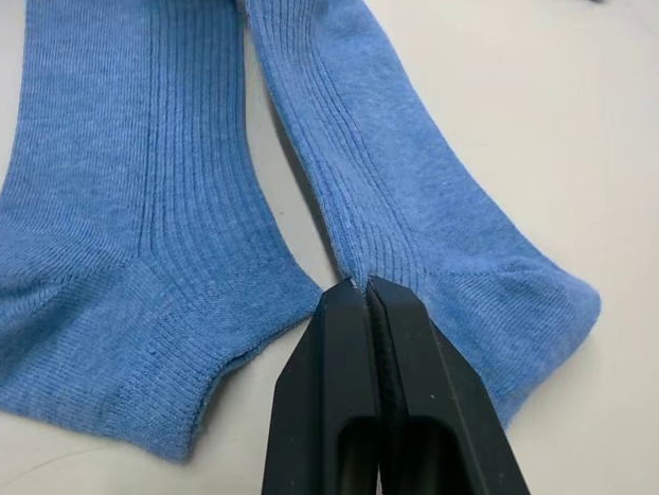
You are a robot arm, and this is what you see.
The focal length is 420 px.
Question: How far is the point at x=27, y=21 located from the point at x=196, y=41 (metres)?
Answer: 0.065 metres

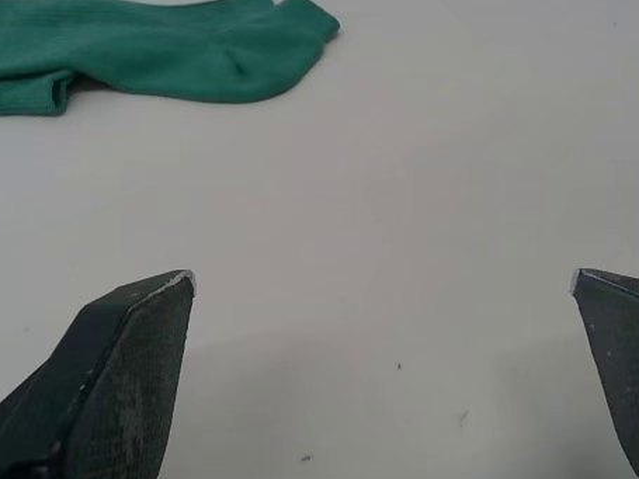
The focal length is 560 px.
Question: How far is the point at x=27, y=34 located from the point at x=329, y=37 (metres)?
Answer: 0.129 metres

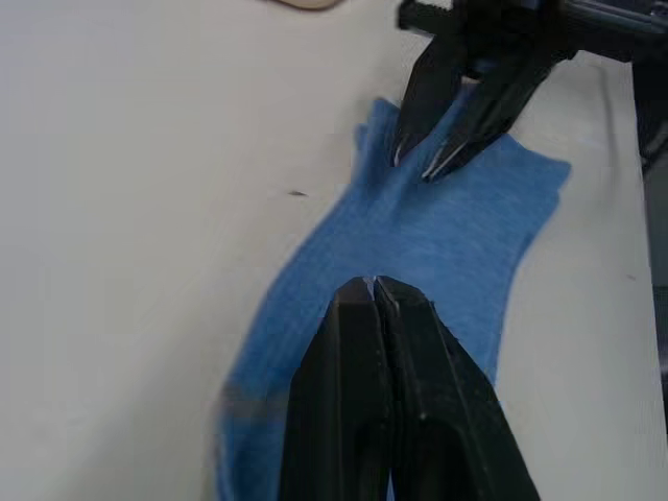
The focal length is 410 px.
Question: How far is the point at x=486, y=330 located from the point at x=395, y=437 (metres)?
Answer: 0.090 metres

